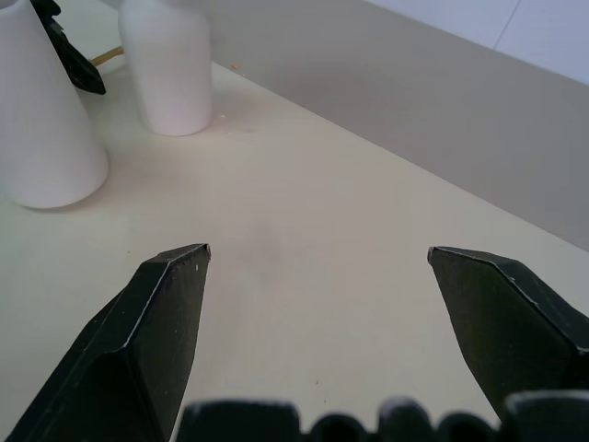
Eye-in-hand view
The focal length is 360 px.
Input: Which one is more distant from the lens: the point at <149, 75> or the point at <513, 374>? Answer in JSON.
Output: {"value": "point at <149, 75>"}
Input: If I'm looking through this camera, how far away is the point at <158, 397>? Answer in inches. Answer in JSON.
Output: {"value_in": 2.6}
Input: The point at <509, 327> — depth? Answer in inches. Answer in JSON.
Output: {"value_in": 2.7}
